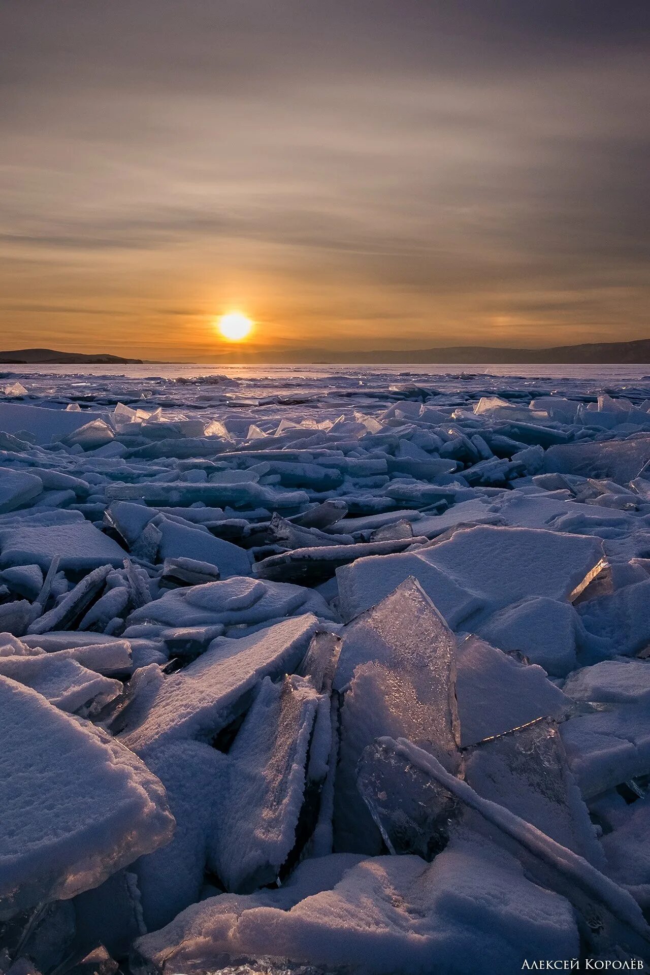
**Question:** Compute the norm of the vector from pixel [440, 721] to pixel [120, 826]. I need it in m. Number only.
**Answer:** 0.7

**Question:** Is pixel [640, 708] set back farther from the camera than pixel [120, 826]?
**Answer:** Yep.

**Question:** If you measured straight from the ice shard near [393, 696] to pixel [640, 708] with a ruler, what would you get in m? Number only.
**Answer:** 0.6

**Question:** Estimate how far from the lens the ice shard near [393, 696] is. I need it in m. Number only.
**Answer:** 1.9

